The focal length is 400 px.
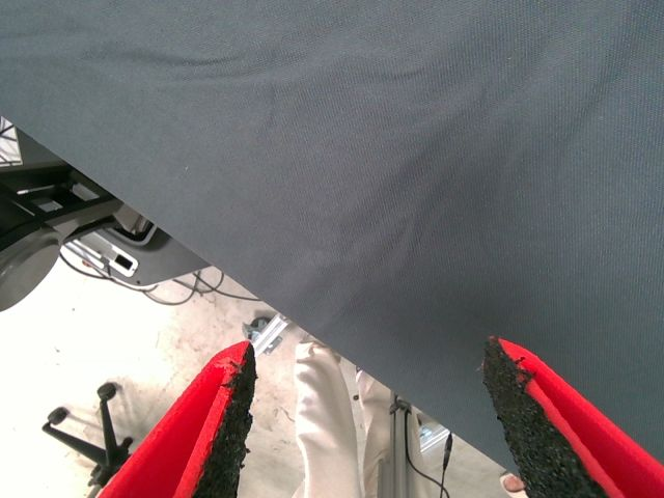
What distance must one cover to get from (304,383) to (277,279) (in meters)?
0.943

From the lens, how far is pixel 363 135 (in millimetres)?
174

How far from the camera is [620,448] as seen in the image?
0.063 metres

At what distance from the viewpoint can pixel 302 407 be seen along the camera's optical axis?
99.0cm

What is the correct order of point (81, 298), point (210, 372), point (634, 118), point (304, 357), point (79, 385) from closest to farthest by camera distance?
point (210, 372)
point (634, 118)
point (304, 357)
point (81, 298)
point (79, 385)

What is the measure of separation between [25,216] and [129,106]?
0.383 m

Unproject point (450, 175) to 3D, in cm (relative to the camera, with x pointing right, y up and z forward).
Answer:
(5.2, 3.6, 17.7)

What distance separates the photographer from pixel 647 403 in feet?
0.724

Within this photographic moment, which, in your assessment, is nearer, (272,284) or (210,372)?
(210,372)

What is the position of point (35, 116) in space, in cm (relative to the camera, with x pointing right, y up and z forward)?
(-14.2, 6.7, 18.8)

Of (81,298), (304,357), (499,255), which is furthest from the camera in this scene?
(81,298)

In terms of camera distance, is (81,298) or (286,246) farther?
(81,298)

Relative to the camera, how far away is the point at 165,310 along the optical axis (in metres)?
1.482

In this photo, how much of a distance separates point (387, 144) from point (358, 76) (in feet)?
0.100

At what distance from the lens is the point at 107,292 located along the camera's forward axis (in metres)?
1.479

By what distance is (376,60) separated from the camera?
0.524 ft

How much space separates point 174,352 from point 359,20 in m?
1.627

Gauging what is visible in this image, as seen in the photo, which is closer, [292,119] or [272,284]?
[292,119]

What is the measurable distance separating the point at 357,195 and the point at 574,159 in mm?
94

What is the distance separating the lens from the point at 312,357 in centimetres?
120.3

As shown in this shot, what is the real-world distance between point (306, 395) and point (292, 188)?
922mm

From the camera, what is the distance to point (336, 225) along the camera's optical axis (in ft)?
0.642

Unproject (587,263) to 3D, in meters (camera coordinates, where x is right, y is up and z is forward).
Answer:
(0.121, -0.003, 0.188)
